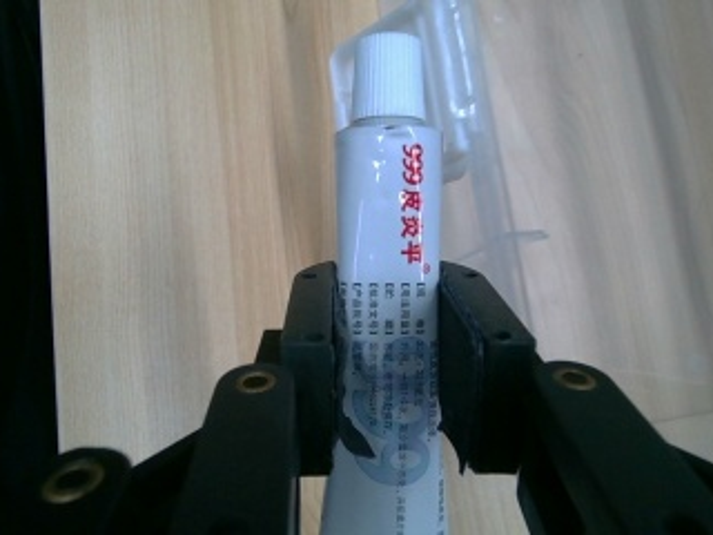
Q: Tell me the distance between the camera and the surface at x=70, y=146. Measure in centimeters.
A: 23.0 cm
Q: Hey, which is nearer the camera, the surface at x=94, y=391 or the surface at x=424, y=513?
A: the surface at x=424, y=513
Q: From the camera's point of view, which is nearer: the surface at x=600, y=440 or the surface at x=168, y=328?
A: the surface at x=600, y=440
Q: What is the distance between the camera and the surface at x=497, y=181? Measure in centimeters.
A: 26.3 cm
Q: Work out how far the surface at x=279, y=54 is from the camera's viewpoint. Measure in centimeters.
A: 25.4 cm
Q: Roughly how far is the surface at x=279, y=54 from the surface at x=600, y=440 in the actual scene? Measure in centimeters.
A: 24.7 cm
